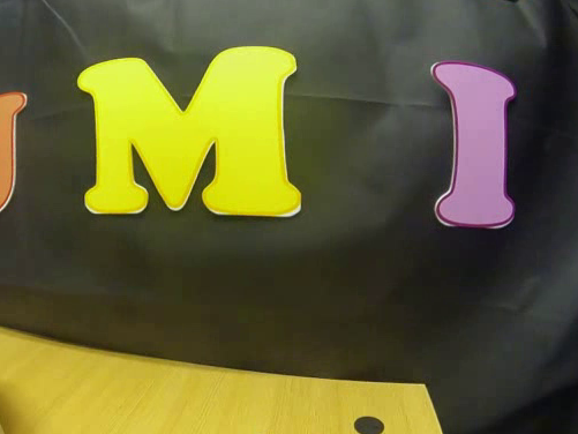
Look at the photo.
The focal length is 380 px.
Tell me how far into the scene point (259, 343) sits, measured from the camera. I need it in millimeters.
~642 mm.
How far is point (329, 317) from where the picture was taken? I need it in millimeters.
~623 mm.
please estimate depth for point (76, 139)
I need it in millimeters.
~561 mm.
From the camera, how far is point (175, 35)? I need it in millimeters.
~550 mm.
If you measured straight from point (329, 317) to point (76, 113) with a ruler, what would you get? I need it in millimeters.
~601 mm.
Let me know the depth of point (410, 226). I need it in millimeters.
~575 mm.
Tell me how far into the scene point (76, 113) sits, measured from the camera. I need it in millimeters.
~556 mm.
